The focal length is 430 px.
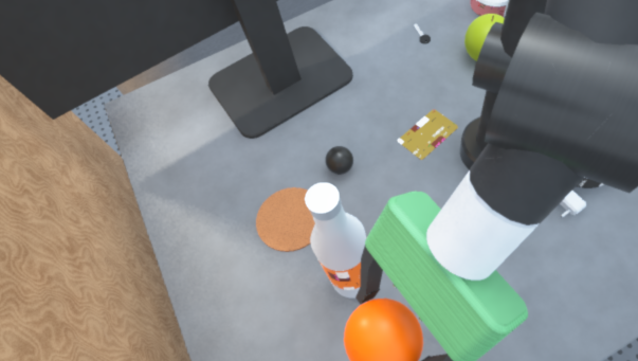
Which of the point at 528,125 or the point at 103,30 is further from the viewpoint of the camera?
the point at 103,30

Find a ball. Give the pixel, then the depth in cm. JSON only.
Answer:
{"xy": [339, 160], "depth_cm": 63.3}

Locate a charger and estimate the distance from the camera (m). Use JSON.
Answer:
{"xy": [572, 203], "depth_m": 0.553}

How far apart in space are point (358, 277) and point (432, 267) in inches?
8.24

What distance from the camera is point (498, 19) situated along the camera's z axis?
67.3 cm

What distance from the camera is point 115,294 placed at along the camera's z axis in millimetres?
607

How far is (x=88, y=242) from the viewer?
61.8 cm

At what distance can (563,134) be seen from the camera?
0.668ft

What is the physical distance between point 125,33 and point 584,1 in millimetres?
545

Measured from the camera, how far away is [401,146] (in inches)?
26.43

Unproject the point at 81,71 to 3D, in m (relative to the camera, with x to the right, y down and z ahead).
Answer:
(-0.296, -0.136, 0.598)

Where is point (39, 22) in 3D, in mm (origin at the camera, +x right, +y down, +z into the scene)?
(-307, -174, 537)

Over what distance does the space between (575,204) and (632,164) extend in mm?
413

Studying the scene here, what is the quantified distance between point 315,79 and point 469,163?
11.99 inches

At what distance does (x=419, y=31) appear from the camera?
0.79 meters

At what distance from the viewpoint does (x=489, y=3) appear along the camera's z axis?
0.75m

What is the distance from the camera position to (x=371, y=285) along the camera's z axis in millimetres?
394

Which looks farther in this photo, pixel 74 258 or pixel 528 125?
pixel 74 258

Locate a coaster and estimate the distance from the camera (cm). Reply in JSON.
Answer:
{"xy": [286, 220], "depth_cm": 64.0}

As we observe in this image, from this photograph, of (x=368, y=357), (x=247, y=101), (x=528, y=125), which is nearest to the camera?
(x=528, y=125)

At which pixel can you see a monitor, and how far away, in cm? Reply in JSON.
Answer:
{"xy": [137, 24], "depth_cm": 59.2}
